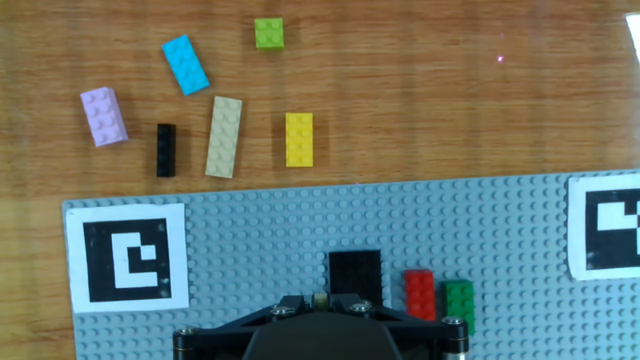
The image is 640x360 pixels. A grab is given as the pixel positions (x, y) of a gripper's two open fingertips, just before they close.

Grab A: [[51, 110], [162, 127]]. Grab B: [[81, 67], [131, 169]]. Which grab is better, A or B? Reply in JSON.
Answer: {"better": "B", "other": "blocked"}

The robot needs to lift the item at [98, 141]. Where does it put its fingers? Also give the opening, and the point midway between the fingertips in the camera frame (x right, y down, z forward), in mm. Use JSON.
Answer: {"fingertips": [[75, 126], [139, 109]], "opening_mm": 39, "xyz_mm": [-130, -41, 271]}

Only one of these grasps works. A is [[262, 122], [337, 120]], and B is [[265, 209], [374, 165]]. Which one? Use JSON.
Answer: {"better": "A", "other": "misses"}

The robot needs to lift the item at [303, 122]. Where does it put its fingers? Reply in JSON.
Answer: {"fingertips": [[269, 139], [330, 139]]}

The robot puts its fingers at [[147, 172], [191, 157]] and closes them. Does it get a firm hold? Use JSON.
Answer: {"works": true}

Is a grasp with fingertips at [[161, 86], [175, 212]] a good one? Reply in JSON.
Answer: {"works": true}

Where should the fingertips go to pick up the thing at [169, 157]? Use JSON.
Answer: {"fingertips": [[143, 149], [193, 152]]}

